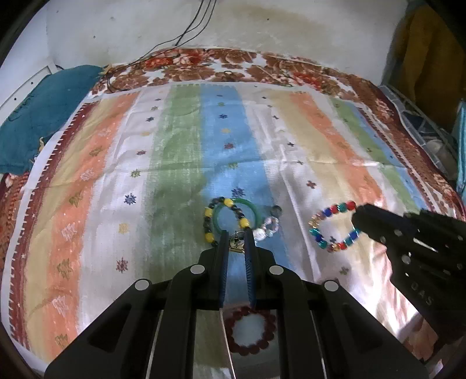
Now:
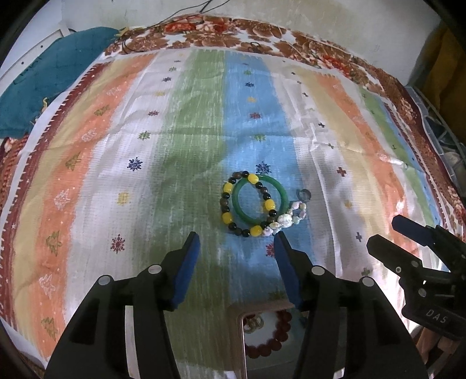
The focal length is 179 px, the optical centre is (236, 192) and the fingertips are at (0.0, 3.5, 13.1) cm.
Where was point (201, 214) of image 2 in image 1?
[188, 236]
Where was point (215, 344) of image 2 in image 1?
[210, 345]
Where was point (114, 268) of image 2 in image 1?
[120, 286]
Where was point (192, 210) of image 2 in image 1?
[180, 234]
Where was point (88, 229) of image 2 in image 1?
[95, 255]
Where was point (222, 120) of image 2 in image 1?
[200, 153]
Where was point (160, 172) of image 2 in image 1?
[151, 204]
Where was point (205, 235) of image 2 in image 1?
[193, 253]
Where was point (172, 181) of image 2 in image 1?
[162, 211]
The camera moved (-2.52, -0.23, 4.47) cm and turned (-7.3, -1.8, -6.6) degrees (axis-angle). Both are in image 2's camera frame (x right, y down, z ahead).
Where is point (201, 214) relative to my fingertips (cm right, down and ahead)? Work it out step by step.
In image 1: (188, 236)
Lens distortion: small
With the camera's turn undone = (188, 236) rotated by (7.3, 1.8, 6.6) degrees = (192, 207)
Shift in x = 192 - 201 = -9 px, too small to triangulate
Estimated depth: about 21.3 cm
Right of the camera = (x - centre x) * depth / focal length = (201 - 236) * 21.3 / 179 = -4.2 cm
Down from the camera = (y - centre y) * depth / focal length = (214 - 192) * 21.3 / 179 = 2.6 cm
From the fingertips = (right, down, depth) - fingertips = (-4.2, 2.6, 21.3) - (0.0, 3.5, 13.1) = (-4.2, -0.9, 8.2) cm
Would closing now pinch that exact spot? no
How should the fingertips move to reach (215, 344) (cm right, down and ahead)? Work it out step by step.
In image 1: (210, 345)
Lens distortion: significant, but it mostly cancels in the depth
With the camera's turn undone = (210, 345) rotated by (7.3, 1.8, 6.6) degrees = (203, 305)
Shift in y = 305 - 344 = -39 px
Pixels from centre = 305 - 192 = 113 px
Depth = (focal length * move down - pixels from centre * move ahead) / shift = (179 * (-0.23) - 113 * 4.47) / (-39) = (-41.17 - 505.11) / (-39) = -546.28 / (-39) = 14.0 cm
Right of the camera: about -2.2 cm
Down from the camera: about 16.4 cm
From the fingertips = (right, down, depth) - fingertips = (-2.2, 16.4, 14.0) - (0.0, 3.5, 13.1) = (-2.2, 12.9, 0.9) cm
Would closing now pinch that exact spot? no
